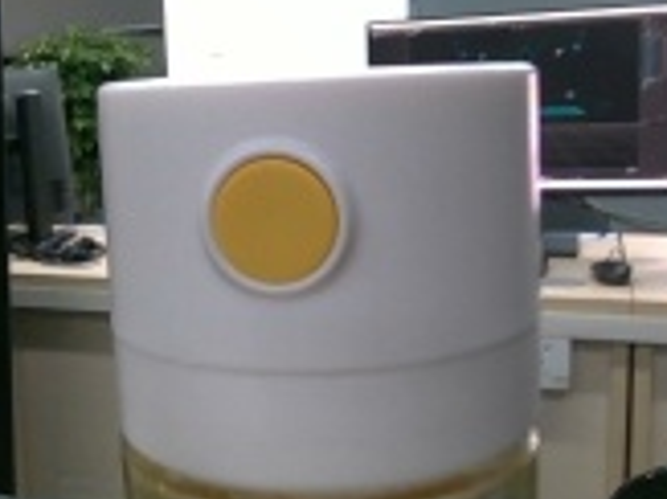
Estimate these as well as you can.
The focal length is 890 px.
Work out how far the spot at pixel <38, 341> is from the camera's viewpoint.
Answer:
About 5.6 ft.
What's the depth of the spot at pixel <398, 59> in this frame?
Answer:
It's roughly 5.8 ft from the lens.
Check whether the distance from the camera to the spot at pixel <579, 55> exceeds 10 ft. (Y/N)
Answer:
N
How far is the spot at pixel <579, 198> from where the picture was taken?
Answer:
It's about 5.6 ft away.
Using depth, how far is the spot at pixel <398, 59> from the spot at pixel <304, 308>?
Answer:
Looks like 5.6 ft.
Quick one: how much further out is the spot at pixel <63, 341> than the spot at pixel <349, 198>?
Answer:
Depth difference is 5.2 ft.
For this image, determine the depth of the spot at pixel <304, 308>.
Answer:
The spot at pixel <304, 308> sits about 0.3 ft away.
